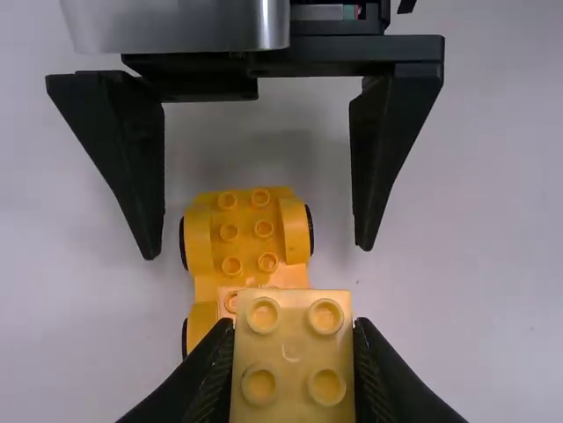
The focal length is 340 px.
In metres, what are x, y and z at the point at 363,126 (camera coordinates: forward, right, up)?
(0.154, 0.033, 0.040)

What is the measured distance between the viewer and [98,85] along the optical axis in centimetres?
11.6

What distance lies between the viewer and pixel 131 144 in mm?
132

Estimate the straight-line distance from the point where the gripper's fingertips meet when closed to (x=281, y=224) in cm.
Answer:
7.1

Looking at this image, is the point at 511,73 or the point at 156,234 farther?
the point at 511,73

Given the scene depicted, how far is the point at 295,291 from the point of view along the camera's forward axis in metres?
0.095

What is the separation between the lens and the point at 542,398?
0.164 m

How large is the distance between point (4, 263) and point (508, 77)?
1.097 feet

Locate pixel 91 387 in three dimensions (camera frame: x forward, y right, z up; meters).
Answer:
(0.151, -0.088, -0.076)

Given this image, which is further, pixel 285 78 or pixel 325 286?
pixel 285 78

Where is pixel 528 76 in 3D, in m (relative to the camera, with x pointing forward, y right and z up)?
(0.249, 0.175, 0.101)

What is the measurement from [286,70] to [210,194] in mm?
71

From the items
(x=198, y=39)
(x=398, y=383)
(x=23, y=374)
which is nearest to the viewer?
(x=398, y=383)

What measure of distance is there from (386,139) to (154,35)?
0.086 metres

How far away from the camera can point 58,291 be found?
6.52 inches

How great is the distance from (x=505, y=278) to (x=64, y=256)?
0.233 meters

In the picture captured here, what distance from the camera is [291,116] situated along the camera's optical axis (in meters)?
0.218

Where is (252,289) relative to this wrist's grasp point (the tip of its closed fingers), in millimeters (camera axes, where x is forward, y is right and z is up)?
(1, -11, 14)

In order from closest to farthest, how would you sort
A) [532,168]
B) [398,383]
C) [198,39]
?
[398,383] → [198,39] → [532,168]

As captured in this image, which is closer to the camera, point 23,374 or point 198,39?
point 198,39

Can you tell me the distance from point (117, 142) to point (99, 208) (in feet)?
0.241

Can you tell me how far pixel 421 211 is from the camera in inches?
7.82

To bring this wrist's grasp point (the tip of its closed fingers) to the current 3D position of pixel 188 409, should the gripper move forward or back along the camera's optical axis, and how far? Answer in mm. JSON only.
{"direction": "back", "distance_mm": 40}

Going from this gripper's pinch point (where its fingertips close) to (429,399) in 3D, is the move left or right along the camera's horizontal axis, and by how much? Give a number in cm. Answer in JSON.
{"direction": "right", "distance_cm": 2.3}

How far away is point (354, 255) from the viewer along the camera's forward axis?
7.28 inches

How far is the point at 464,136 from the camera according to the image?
223 millimetres

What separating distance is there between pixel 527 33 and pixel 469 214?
0.176 m
